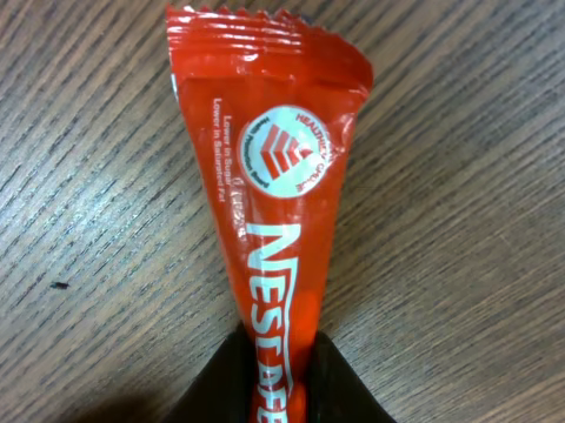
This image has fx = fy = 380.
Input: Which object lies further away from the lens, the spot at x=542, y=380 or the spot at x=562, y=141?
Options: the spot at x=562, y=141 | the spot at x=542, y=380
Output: the spot at x=542, y=380
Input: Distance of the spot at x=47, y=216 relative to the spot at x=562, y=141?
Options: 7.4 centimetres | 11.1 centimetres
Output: 11.1 centimetres
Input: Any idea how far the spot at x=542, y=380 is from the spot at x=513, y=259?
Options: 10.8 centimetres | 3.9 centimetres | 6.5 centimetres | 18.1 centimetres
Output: 3.9 centimetres
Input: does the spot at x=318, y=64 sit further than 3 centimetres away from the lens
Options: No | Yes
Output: Yes
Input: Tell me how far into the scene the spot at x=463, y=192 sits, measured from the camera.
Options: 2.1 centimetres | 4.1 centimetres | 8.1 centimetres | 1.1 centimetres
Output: 8.1 centimetres
